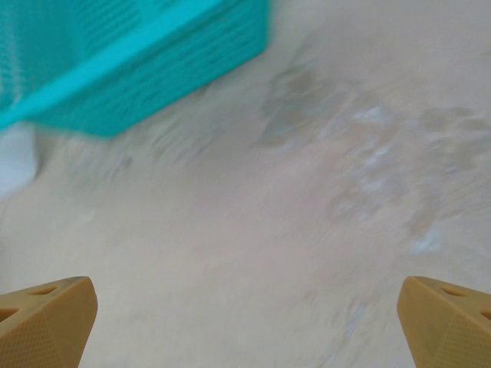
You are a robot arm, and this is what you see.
Aligning the TCP with the teal basket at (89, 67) requires a shift to the left.
Depth-wise, along the approach, the teal basket lies in front of the fingers by 13 cm.
